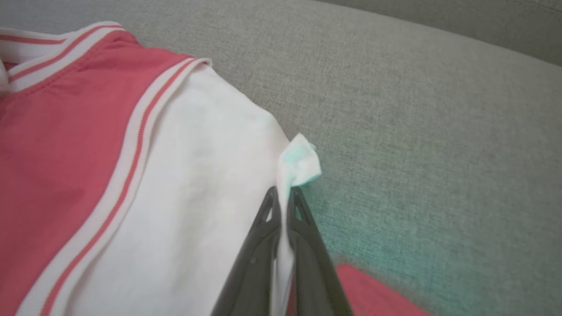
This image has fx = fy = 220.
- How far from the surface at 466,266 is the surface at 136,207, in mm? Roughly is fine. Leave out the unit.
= 150
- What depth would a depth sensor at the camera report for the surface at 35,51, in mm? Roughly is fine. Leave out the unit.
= 141
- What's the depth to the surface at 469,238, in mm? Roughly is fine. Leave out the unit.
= 95
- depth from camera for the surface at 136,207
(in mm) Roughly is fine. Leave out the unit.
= 102
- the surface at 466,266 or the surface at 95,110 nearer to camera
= surface at 466,266
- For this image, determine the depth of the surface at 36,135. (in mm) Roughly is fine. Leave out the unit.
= 117
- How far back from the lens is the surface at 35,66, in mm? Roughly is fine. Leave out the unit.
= 134
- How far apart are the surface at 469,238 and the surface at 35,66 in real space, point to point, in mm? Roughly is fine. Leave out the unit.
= 256
